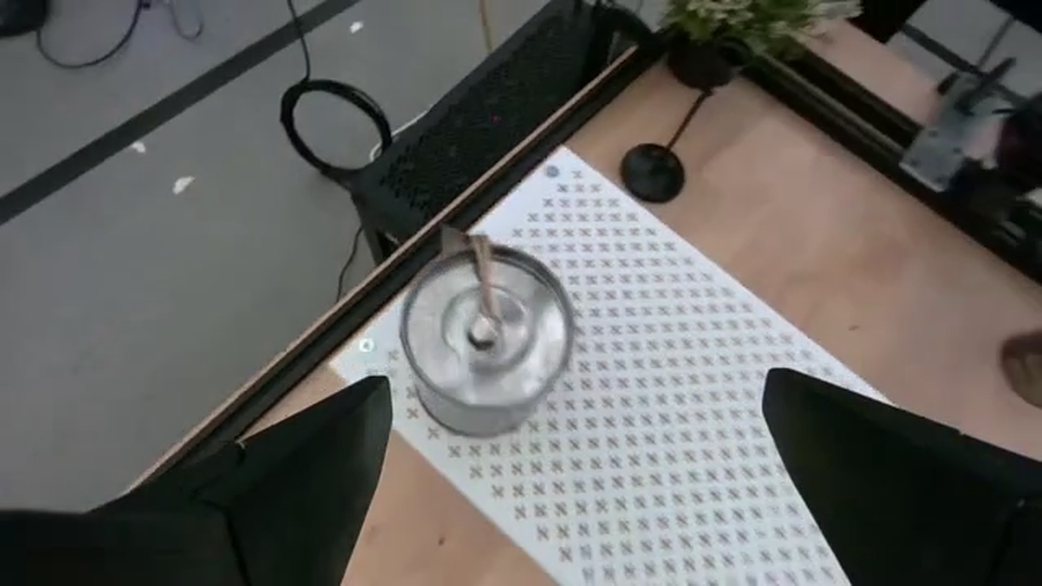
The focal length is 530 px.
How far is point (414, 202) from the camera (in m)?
0.856
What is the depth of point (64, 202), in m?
1.385
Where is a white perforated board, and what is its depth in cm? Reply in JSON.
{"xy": [635, 487], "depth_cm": 29.2}
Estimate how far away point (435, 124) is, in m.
0.911
